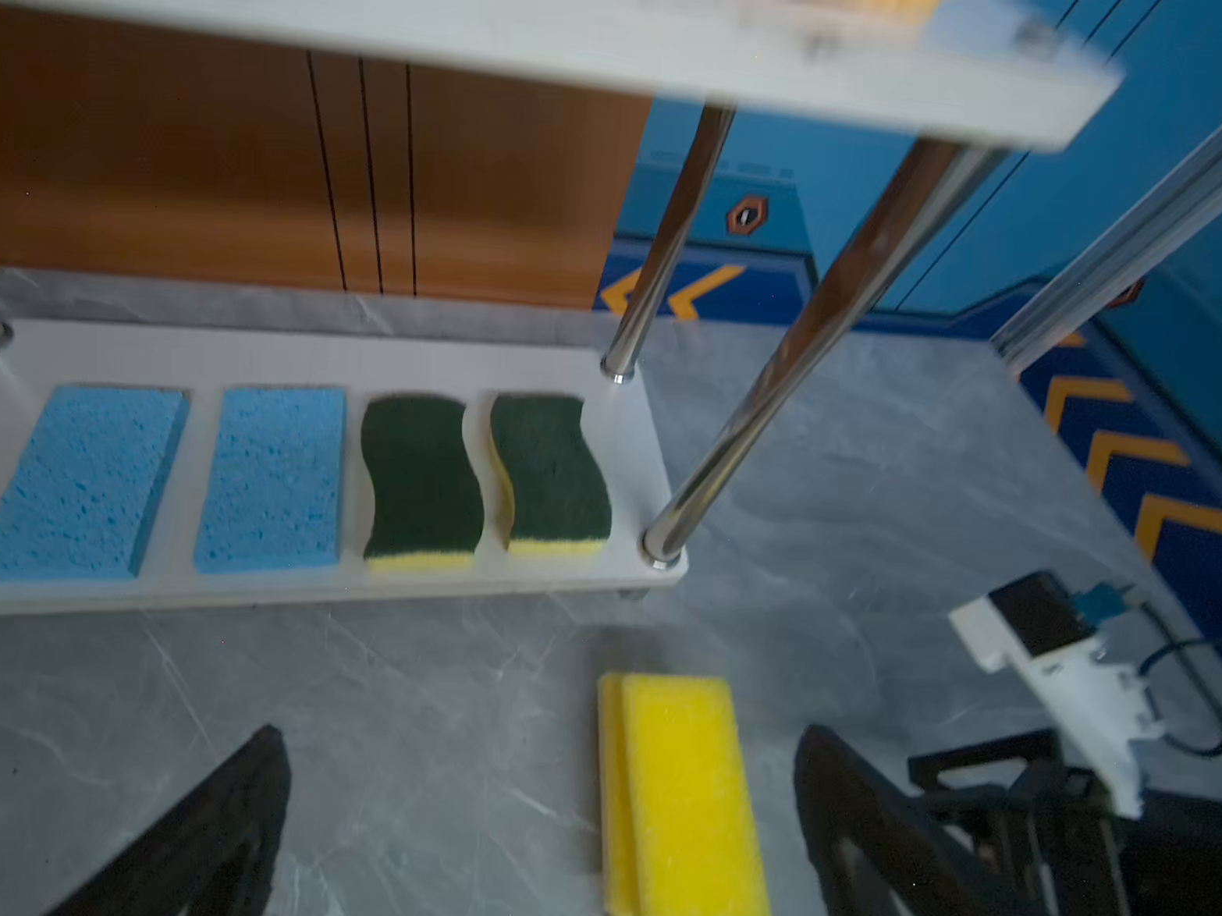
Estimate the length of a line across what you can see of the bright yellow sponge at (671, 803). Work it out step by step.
Real size ≈ 8.3 cm
Endpoints: (601, 807), (749, 800)
Size in the image = √((749 - 601)² + (807 - 800)²) = 148 px
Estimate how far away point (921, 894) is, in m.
0.066
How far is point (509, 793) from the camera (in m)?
0.332
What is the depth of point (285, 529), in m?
0.313
